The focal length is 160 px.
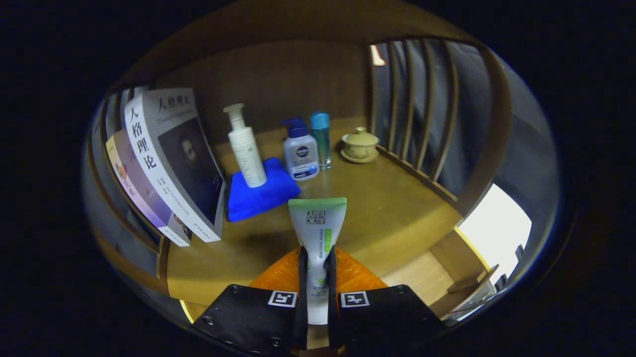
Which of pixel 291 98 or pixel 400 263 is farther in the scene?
pixel 291 98

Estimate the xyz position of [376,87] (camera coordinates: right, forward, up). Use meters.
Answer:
(0.139, 0.327, 0.286)

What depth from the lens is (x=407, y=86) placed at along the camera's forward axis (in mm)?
233

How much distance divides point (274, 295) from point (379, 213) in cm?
21.9

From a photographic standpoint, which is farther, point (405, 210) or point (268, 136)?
point (268, 136)

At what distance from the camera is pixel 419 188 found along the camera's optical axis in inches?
11.21

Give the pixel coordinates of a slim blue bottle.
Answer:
[321, 138]

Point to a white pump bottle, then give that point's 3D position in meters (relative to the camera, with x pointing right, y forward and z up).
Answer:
(245, 148), at (-0.128, 0.246, 0.070)

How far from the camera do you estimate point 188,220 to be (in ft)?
0.538

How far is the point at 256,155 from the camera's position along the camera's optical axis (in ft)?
0.878

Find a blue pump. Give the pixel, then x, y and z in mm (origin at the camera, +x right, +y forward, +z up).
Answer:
[300,151], at (-38, 281, 68)

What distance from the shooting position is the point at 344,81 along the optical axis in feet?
1.071

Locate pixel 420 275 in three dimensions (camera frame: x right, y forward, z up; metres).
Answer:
(0.137, 0.161, -0.145)

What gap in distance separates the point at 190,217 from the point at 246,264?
0.106 m

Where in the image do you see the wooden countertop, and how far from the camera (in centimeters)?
[392,213], 24.1 centimeters

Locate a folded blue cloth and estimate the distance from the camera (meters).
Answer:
[258,191], 0.272 meters

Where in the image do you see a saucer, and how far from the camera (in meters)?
[366,160], 0.357 meters

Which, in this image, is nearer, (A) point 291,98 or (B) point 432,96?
(B) point 432,96

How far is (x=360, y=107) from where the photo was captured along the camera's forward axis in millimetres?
389

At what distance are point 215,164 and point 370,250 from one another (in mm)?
326

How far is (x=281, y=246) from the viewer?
207mm

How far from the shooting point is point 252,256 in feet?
0.625

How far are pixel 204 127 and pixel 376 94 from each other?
426 millimetres
